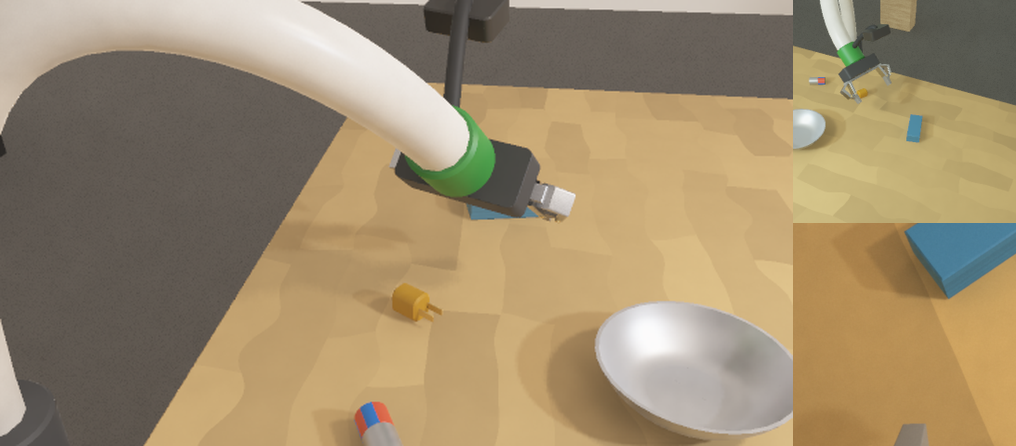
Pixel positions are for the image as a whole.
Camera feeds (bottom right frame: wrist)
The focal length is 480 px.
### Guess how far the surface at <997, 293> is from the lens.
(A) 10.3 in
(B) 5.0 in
(A)

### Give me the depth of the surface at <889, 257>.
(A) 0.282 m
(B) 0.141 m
(A)

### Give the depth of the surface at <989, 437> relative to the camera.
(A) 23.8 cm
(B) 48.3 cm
(A)

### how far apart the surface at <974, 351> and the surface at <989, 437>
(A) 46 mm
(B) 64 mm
(A)

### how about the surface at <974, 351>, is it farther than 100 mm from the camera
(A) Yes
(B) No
(A)

